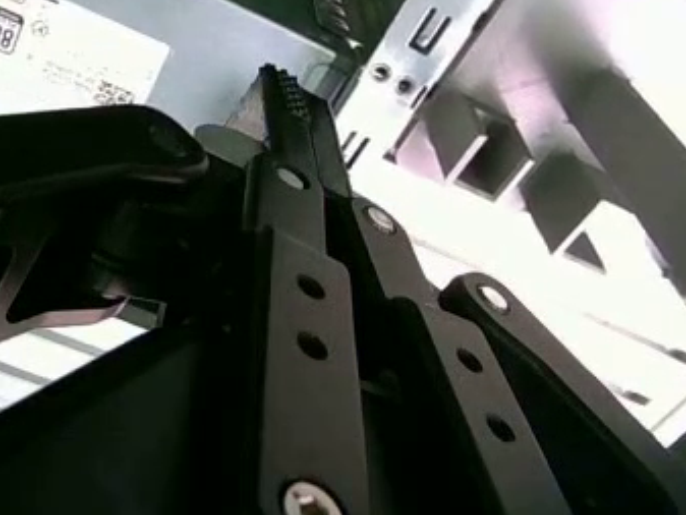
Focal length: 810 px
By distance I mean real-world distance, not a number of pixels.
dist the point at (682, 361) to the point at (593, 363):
5.4 cm.
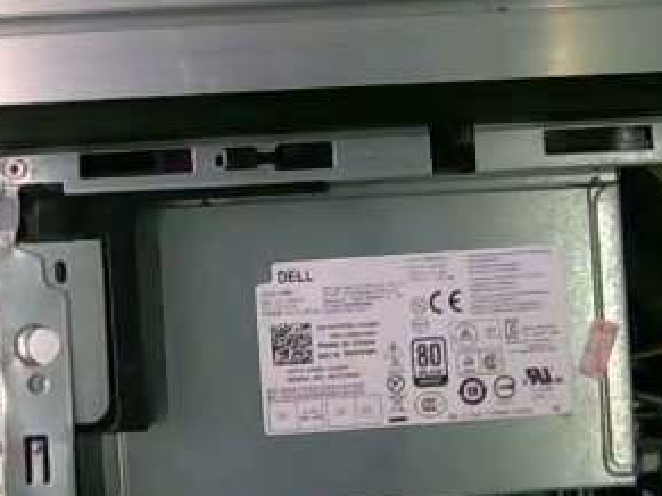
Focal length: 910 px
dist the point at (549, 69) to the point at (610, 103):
18.3 cm.
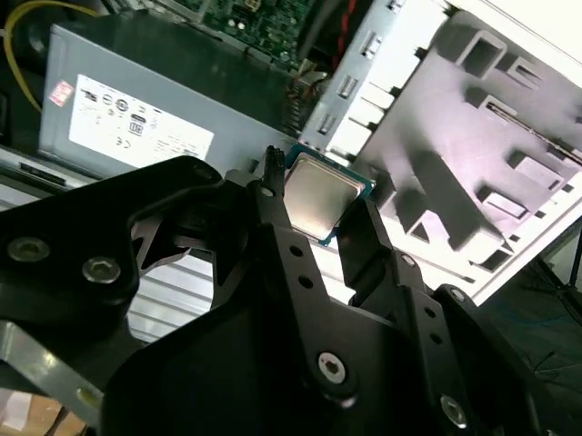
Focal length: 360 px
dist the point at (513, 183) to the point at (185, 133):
35.7 cm.
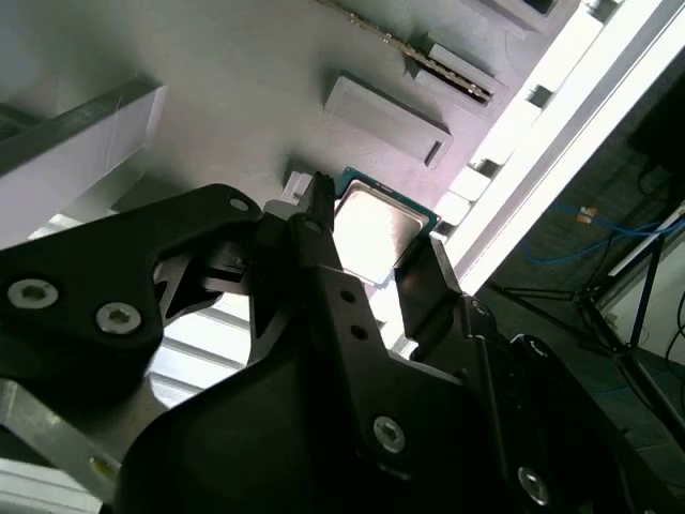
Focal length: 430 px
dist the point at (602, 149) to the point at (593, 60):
106.4 cm.
